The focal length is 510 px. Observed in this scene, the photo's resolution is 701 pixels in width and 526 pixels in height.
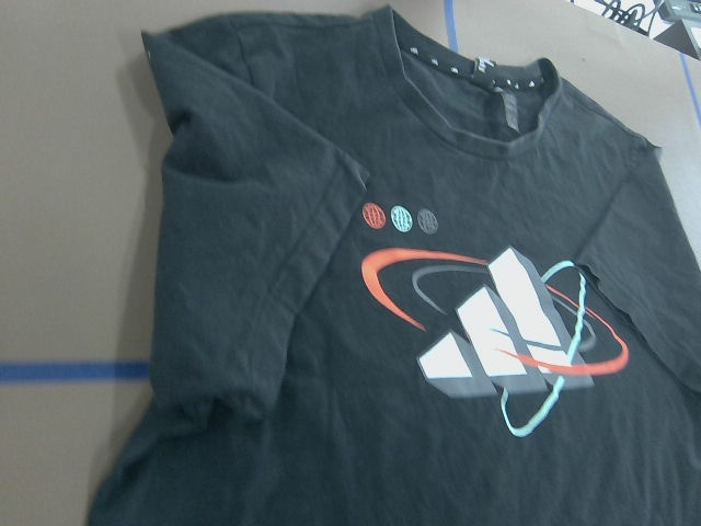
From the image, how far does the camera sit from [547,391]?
0.399 metres

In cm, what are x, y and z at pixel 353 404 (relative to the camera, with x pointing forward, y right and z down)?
(31.5, 0.1, 8.6)

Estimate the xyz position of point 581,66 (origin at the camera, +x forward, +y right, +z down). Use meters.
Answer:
(0.564, 0.255, -0.221)

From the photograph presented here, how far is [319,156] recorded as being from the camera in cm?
34.2

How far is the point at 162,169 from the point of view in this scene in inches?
11.63

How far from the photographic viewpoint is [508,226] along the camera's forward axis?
429 mm

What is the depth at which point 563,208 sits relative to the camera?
0.472 metres

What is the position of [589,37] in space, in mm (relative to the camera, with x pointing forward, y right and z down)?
(590, 277, -265)

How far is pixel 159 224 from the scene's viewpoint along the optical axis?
293 mm

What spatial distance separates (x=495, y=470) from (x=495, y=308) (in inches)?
4.63

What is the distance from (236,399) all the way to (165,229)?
0.103 meters

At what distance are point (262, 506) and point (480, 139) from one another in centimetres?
32.6

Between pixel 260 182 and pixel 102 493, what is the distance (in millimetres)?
188

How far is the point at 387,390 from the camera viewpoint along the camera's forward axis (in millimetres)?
328

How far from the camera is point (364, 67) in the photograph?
15.34 inches

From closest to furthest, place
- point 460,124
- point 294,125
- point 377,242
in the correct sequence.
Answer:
point 294,125, point 377,242, point 460,124

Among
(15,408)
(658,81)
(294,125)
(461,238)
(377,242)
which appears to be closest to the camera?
(15,408)

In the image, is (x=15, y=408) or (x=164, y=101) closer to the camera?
(x=15, y=408)

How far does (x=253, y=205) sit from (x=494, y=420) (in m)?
0.225

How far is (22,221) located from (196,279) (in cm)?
9.1

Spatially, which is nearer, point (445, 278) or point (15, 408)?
point (15, 408)

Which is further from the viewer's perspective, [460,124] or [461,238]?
[460,124]

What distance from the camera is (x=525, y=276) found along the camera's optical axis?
421 mm
